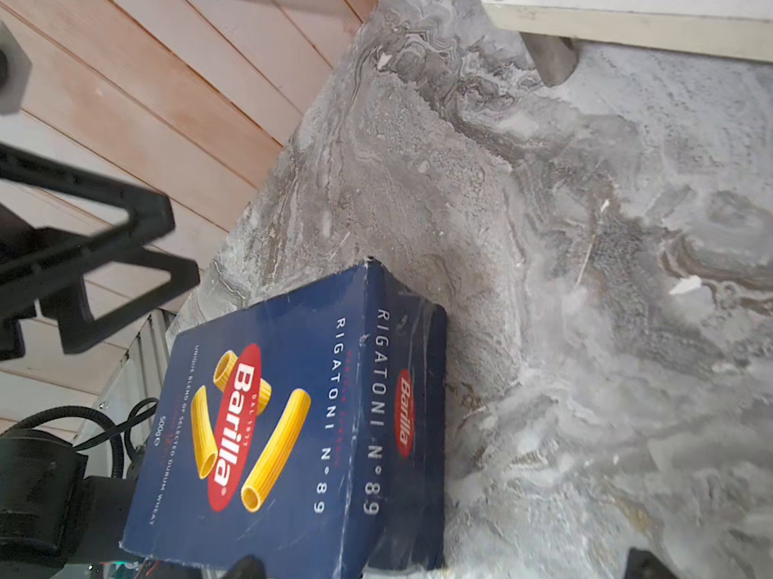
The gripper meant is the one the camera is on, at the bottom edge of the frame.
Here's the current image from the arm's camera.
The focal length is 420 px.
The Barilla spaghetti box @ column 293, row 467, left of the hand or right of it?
It's left for the Barilla spaghetti box @ column 293, row 467.
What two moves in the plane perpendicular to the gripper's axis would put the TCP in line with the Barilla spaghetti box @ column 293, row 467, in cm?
You'd move 6.7 cm left and 5.6 cm down.
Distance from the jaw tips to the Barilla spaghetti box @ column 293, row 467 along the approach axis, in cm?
The Barilla spaghetti box @ column 293, row 467 is 9.3 cm ahead.
